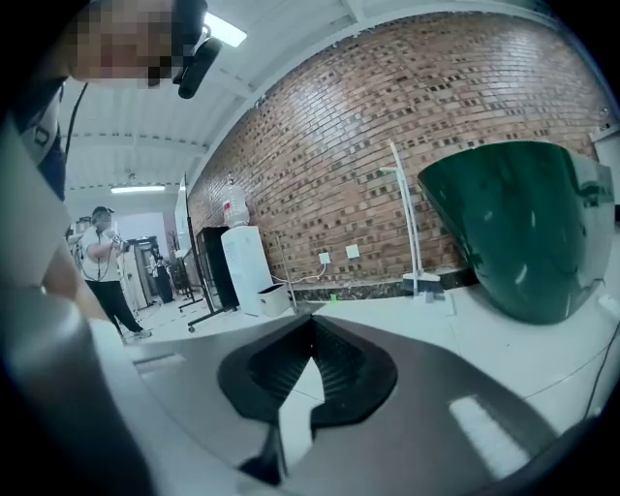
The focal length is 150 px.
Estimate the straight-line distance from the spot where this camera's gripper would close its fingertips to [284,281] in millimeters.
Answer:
1405

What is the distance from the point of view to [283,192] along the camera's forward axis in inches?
51.76

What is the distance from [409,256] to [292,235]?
3.165 ft

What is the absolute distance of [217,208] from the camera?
2046 millimetres

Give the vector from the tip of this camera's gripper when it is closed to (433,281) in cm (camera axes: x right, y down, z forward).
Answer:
(67.7, 16.6, 56.0)

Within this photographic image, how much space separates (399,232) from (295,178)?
936mm

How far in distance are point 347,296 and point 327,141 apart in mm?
1241

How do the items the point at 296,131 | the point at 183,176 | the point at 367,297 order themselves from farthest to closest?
the point at 183,176
the point at 296,131
the point at 367,297

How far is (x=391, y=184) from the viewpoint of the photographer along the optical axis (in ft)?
2.792

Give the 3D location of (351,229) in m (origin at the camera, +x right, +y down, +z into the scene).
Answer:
(0.275, -0.096, 1.041)

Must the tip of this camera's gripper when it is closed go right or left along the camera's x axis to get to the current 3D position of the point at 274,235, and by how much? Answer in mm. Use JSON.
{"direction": "left", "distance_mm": 385}

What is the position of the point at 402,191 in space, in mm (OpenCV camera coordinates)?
(482, -276, 696)

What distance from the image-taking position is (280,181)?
1.315m

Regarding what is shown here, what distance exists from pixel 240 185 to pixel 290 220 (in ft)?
3.012

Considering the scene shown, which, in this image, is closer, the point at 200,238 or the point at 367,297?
the point at 367,297

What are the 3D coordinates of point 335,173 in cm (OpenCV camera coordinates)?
(16.7, -51.5, 103.5)

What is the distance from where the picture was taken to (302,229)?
126.2 centimetres

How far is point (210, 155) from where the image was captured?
2.053 metres

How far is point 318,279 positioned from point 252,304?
652 millimetres

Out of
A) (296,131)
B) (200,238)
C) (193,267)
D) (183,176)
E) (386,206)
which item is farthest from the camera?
(193,267)

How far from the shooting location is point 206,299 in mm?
1238

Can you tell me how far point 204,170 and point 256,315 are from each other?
8.961 ft

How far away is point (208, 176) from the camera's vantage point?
2137 millimetres

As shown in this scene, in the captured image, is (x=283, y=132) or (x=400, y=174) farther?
(x=283, y=132)

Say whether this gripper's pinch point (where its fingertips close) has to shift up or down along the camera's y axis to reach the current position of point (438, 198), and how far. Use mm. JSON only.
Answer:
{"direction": "up", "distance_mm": 237}

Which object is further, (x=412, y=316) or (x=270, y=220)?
(x=270, y=220)

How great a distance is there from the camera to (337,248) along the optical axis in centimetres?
111.9
